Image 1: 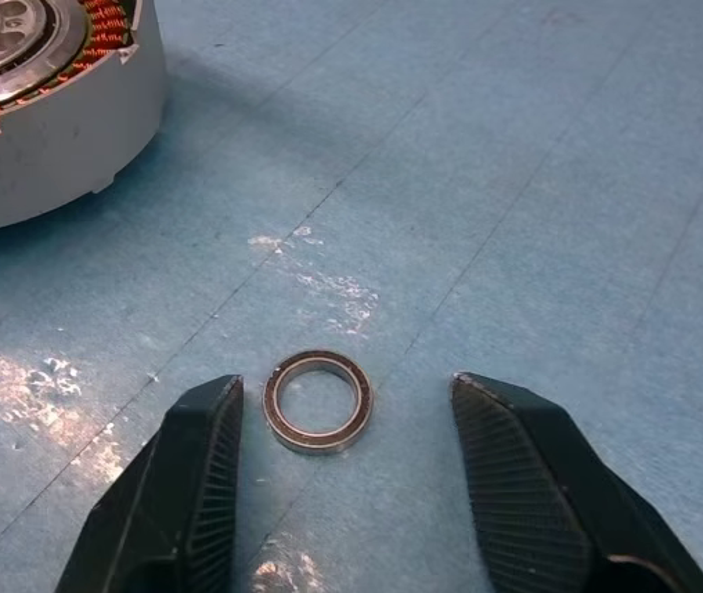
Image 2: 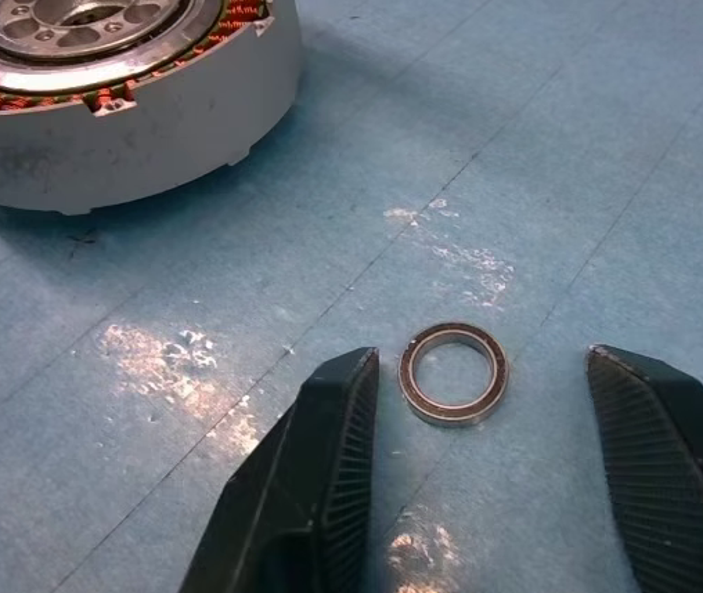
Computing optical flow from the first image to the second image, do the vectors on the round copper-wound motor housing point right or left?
right
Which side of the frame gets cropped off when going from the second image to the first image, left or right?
left
